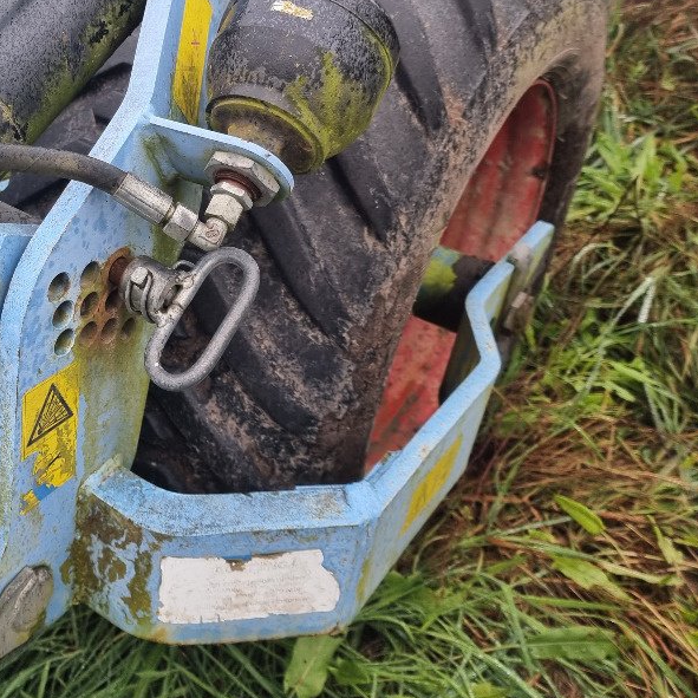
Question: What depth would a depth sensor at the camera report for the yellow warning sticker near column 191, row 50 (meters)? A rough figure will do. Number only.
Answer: 1.2

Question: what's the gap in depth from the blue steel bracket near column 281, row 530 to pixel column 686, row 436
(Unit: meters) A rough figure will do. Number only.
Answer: 0.6

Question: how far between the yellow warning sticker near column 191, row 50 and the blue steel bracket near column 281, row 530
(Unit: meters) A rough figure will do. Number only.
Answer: 0.4

